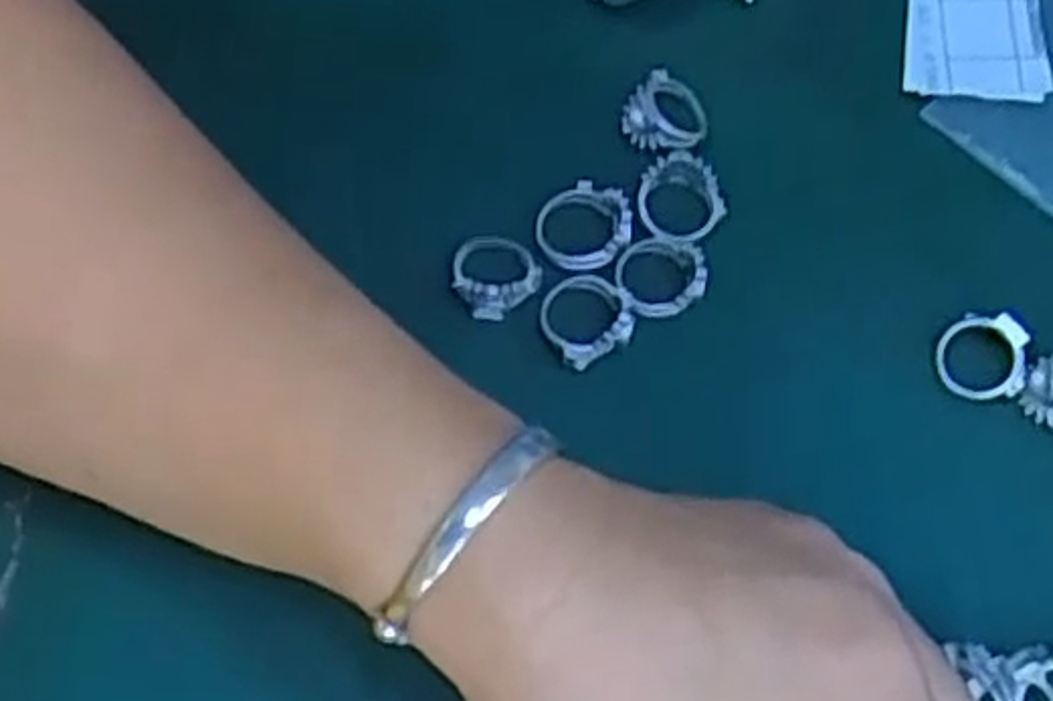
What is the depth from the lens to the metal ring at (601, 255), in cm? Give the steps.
Edge pixels: (534, 225), (632, 225)
True size parallel to the image plane ~ 2.5 cm
Size in the image = 632 - 534 = 98 px
Focal length ~ 1280 px
Depth = focal length * true size / size in the image = 1280 * 2.5 / 98 = 32.7 cm
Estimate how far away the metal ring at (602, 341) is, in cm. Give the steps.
Edge pixels: (561, 280), (608, 354)
True size parallel to the image plane ~ 2.1 cm
Size in the image = sqrt((608 - 561)**2 + (354 - 280)**2) = 88 px
Depth = focal length * true size / size in the image = 1280 * 2.1 / 88 = 30.5 cm
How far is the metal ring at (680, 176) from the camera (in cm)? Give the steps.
Edge pixels: (680, 150), (681, 240)
True size parallel to the image plane ~ 2.3 cm
Size in the image = sqrt((681 - 680)**2 + (240 - 150)**2) = 90 px
Depth = focal length * true size / size in the image = 1280 * 2.3 / 90 = 32.7 cm
